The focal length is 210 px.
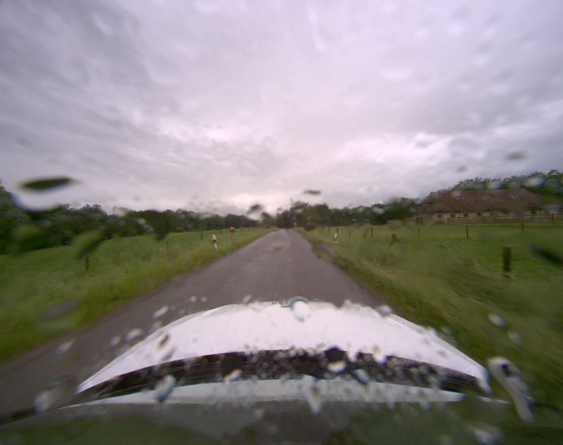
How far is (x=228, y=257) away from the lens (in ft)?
33.8

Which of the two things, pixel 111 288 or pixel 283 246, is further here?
pixel 283 246

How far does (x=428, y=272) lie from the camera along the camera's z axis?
458 centimetres

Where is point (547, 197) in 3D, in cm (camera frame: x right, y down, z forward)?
(5982, -527, 4802)

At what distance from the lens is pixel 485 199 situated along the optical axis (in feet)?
158

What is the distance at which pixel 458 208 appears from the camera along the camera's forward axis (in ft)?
153

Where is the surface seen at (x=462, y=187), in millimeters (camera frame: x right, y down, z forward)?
(52923, -9973, 62881)

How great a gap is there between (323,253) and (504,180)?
79776 millimetres

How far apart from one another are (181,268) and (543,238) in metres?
24.0

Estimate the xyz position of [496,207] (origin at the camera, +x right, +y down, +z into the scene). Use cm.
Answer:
(4634, -301, 4627)

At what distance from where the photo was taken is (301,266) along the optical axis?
24.3ft

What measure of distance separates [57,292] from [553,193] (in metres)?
88.5

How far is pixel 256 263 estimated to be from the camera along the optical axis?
8.24m

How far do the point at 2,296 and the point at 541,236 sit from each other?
2786 cm

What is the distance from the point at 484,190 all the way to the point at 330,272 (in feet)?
248

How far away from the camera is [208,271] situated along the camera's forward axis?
24.3ft

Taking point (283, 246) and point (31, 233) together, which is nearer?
point (283, 246)

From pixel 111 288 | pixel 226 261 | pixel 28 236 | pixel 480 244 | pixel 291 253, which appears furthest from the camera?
pixel 28 236

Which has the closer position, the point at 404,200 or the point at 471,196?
the point at 471,196

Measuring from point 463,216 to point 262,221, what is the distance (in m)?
47.5

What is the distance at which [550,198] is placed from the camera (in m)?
54.5

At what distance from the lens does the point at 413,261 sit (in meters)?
6.12

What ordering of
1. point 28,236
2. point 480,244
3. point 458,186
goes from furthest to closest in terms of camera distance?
1. point 458,186
2. point 28,236
3. point 480,244
